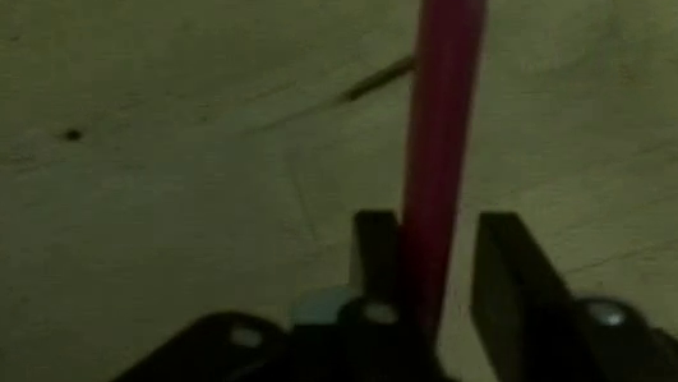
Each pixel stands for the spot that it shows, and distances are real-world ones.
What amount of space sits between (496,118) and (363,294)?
74mm

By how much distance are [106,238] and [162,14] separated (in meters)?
0.05

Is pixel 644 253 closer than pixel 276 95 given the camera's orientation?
No

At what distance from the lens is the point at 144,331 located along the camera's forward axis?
209mm

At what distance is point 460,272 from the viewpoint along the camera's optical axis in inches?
8.34

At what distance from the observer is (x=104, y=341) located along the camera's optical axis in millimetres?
209

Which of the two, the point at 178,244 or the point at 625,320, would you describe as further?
the point at 178,244

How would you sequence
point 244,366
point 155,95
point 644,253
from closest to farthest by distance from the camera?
point 244,366, point 155,95, point 644,253

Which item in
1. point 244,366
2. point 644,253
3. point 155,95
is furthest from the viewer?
point 644,253

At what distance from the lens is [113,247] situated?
200 mm

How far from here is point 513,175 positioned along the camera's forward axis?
0.668 feet

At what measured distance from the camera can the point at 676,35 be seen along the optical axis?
0.642 ft

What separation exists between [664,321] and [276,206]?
0.306 feet

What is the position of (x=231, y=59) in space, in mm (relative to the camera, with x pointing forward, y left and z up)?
(188, 22, 27)

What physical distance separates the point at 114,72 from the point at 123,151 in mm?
17

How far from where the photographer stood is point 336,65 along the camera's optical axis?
190mm

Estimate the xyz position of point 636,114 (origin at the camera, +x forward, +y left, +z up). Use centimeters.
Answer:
(20.1, -6.2, 1.6)

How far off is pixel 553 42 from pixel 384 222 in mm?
60

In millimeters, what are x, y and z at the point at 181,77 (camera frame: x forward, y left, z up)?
(188, 32, 23)

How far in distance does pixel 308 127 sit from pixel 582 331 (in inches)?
3.30

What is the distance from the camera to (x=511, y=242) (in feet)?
0.52

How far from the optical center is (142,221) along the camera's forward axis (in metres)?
0.20
